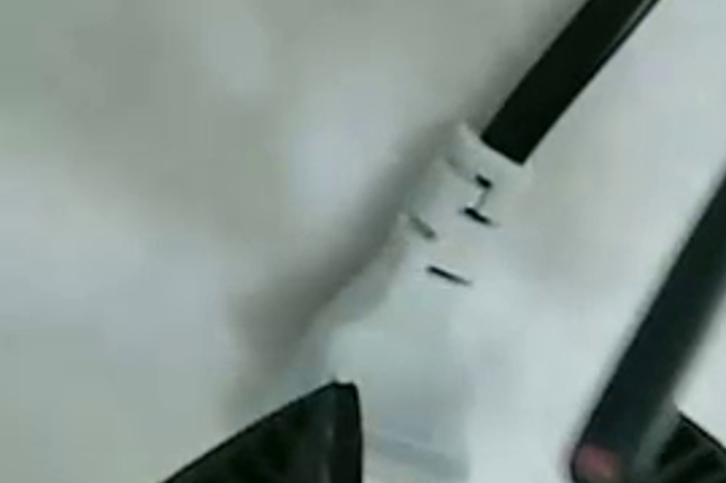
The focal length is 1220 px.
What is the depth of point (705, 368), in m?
0.14
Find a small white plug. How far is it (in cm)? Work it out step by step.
Position in the image: (392, 335)
Edges: (307, 333), (472, 363)
Apparent size = sqrt((472 - 307)^2 + (363 - 333)^2) = 168 px
Physical size: about 1.9 cm
Depth = focal length * physical size / apparent size = 1220 * 1.9 / 168 = 13.8 cm
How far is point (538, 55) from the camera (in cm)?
12.2
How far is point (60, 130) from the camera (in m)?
0.13
